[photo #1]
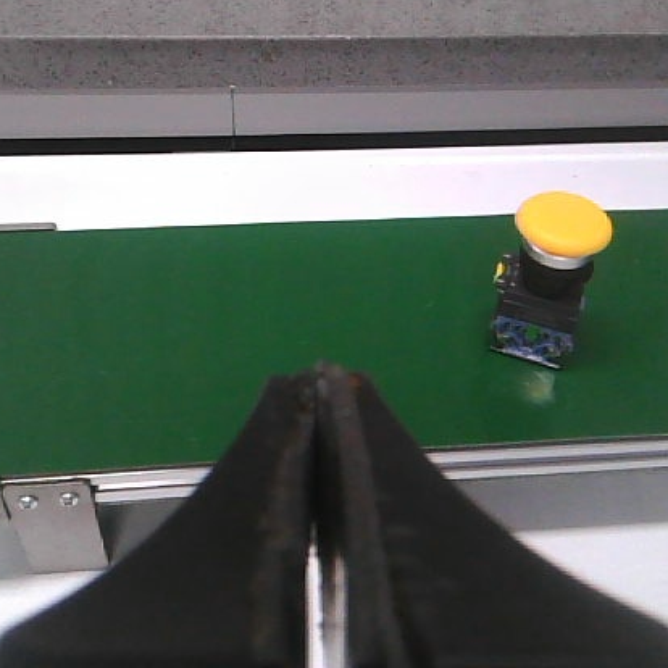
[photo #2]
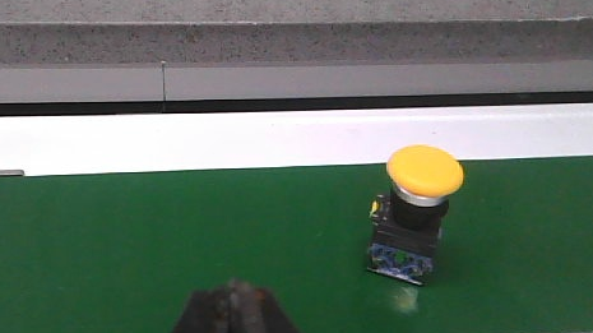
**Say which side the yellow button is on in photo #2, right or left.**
right

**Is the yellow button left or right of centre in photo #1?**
right

